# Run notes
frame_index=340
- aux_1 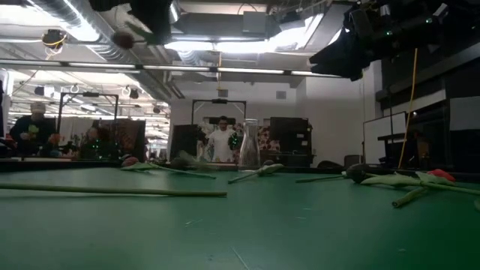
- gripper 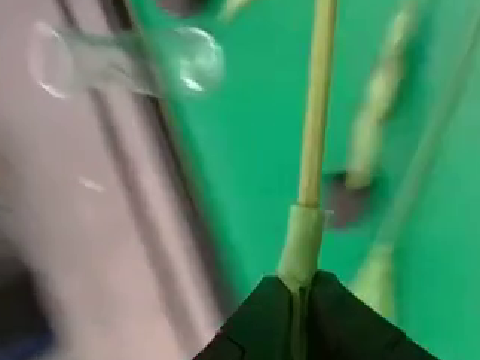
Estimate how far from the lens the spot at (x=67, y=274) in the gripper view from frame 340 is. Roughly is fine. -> About 106 inches.
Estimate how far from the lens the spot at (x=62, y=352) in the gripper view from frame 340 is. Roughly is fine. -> About 115 inches.
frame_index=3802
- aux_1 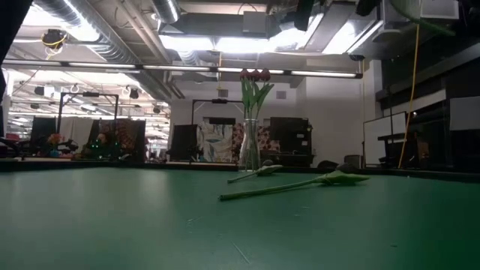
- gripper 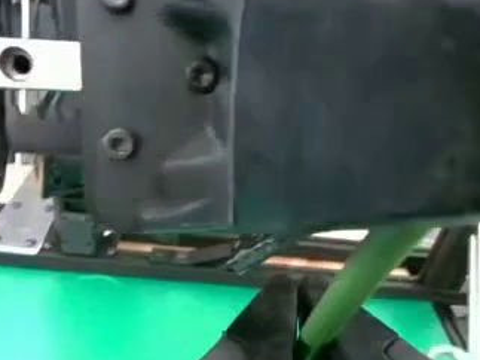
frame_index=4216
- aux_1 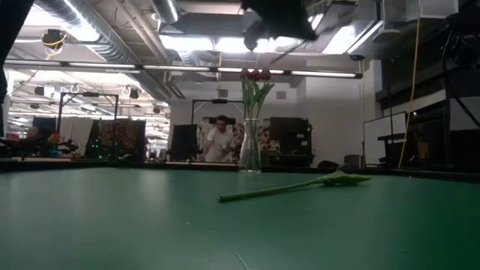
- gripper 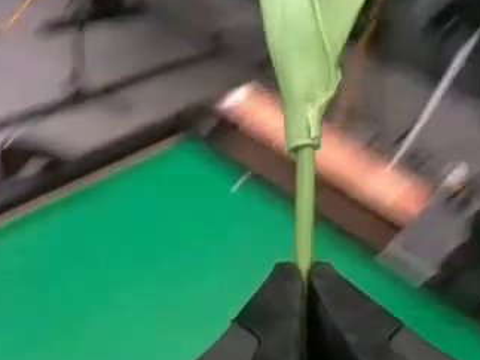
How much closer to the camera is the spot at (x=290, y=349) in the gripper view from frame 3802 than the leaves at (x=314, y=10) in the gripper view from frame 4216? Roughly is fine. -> 2 inches.
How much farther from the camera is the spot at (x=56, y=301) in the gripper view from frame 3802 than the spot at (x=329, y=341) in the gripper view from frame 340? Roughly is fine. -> 14 inches.
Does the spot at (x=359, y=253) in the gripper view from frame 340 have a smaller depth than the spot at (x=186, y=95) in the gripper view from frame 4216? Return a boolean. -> True
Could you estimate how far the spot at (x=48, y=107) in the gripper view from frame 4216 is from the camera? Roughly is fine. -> About 86 inches.
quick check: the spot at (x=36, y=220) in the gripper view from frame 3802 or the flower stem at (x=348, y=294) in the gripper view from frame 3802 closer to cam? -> The flower stem at (x=348, y=294) in the gripper view from frame 3802.
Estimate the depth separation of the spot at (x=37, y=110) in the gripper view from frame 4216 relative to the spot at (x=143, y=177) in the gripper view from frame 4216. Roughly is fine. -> About 64 inches.
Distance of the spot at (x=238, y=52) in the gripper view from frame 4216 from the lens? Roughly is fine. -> About 121 inches.
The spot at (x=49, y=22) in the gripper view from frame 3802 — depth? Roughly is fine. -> About 4 inches.
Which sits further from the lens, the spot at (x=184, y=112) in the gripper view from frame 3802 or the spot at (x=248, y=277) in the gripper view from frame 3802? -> The spot at (x=248, y=277) in the gripper view from frame 3802.
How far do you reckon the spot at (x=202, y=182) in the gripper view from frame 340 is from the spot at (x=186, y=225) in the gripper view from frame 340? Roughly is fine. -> About 3 inches.
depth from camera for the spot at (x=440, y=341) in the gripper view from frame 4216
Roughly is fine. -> About 16 inches.
